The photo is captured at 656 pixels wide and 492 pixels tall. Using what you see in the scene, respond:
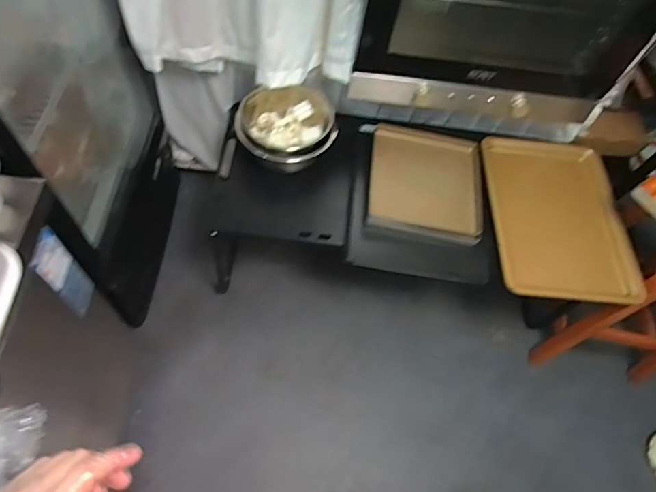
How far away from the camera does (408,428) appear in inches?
54.08

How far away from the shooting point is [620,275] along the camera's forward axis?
1237mm

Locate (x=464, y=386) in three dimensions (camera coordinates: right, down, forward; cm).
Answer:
(42.3, 43.7, 145.2)

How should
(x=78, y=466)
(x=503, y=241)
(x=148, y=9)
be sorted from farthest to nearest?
(x=503, y=241), (x=148, y=9), (x=78, y=466)

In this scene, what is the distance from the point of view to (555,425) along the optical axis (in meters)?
1.480

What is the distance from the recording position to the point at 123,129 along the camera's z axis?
1.210 m

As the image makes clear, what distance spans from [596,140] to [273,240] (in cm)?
136.3

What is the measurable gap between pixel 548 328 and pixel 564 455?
39.0 cm

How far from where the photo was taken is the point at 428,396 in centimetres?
141.4

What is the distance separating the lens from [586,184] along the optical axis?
1.411 meters

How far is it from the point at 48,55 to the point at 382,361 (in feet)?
3.953

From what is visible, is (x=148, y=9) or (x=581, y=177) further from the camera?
(x=581, y=177)

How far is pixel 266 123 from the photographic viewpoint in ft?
4.040

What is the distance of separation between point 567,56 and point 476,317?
857 mm

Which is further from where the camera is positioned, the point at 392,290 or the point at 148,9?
the point at 392,290

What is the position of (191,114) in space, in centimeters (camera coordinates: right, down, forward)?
(-42.5, -40.7, 139.0)

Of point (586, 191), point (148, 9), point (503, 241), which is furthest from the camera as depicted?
point (586, 191)

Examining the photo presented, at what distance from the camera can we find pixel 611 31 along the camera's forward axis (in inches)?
43.23

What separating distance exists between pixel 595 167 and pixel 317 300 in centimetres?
94.1

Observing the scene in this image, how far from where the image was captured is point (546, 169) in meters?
1.417

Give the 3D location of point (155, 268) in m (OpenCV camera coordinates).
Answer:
(-0.547, 0.073, 1.409)

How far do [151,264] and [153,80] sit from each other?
54.4 centimetres
